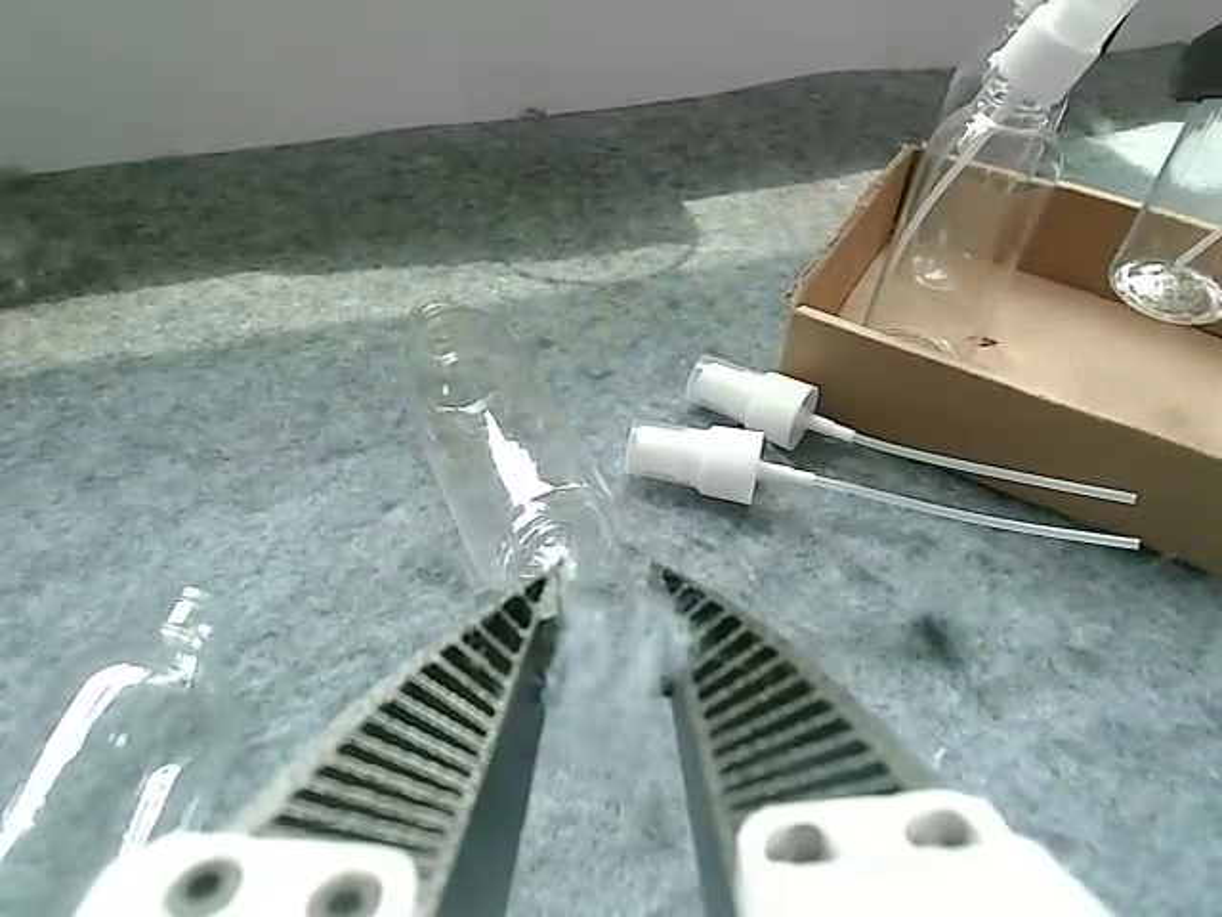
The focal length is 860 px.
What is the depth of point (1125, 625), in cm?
24.8
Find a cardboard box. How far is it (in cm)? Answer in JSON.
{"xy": [1138, 400], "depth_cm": 32.1}
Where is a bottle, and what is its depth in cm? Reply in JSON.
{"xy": [527, 497], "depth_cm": 26.7}
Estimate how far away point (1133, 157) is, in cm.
47.8
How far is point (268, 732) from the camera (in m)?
0.21
